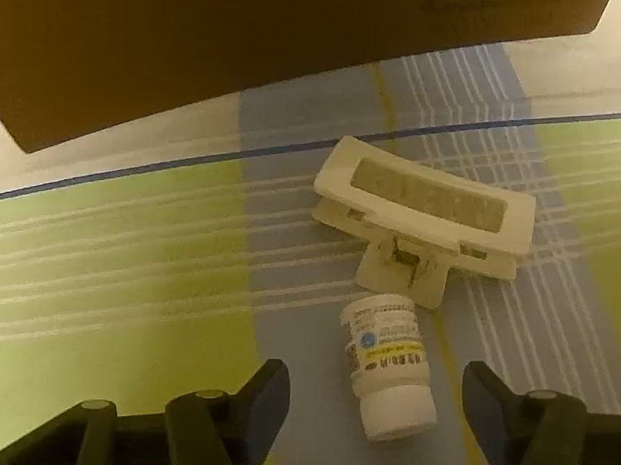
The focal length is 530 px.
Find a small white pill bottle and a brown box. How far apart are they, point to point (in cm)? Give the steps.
Small white pill bottle: pixel (389, 364), depth: about 17.0 cm
Brown box: pixel (264, 10), depth: about 20.8 cm
Gap across the image: about 15.1 cm
Depth gap = 20.8 - 17.0 = 3.8 cm
Straight-line distance = sqrt(gap across the image^2 + depth gap^2) = sqrt(15.1^2 + 3.8^2) = 15.6 cm
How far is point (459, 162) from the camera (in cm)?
24.2
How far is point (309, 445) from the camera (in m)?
0.179
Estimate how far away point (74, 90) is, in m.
0.203
